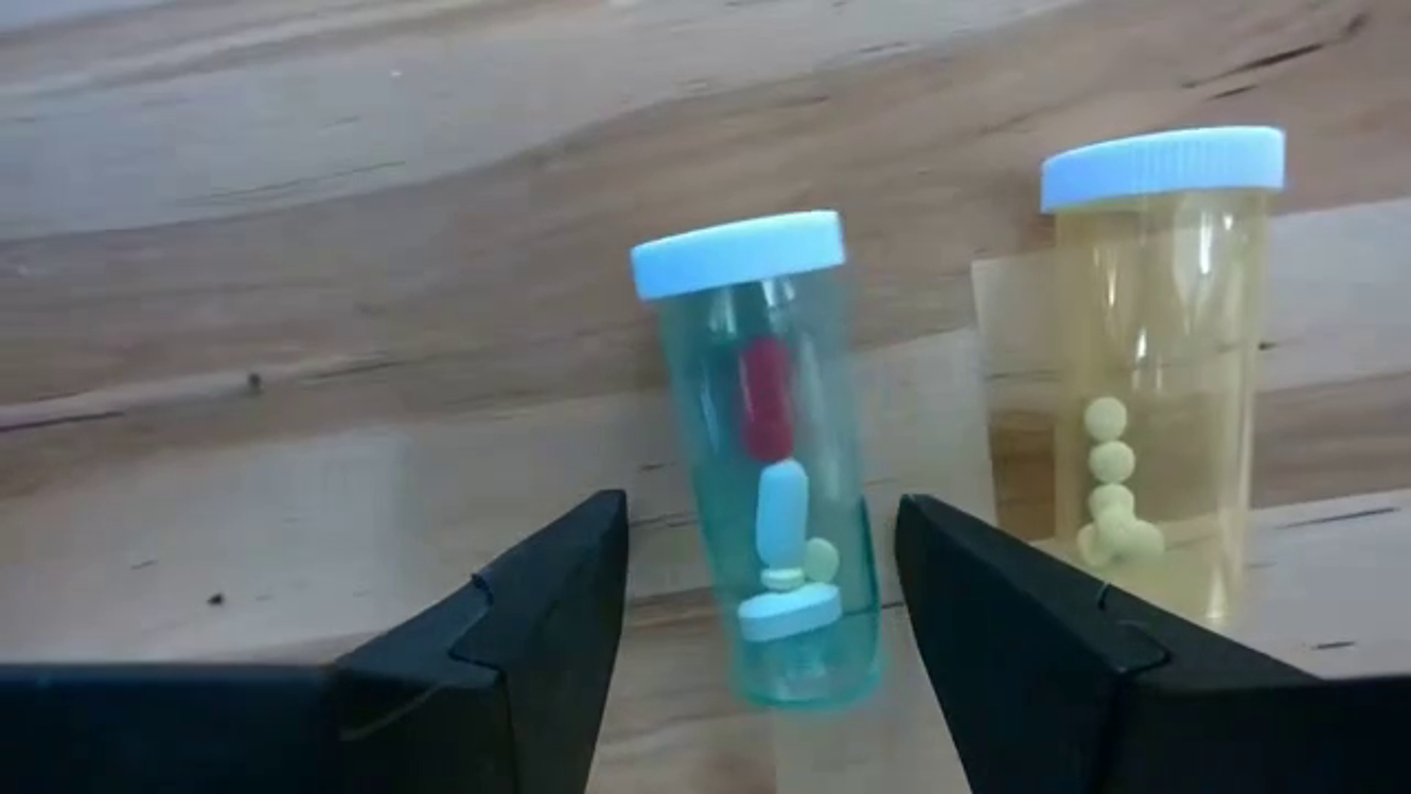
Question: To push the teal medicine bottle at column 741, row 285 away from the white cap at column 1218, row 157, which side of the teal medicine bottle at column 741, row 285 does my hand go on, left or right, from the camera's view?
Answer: Right.

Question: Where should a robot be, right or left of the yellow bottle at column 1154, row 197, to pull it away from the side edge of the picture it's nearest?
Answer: Left.

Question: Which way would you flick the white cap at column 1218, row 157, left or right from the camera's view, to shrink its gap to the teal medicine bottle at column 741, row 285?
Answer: Left.

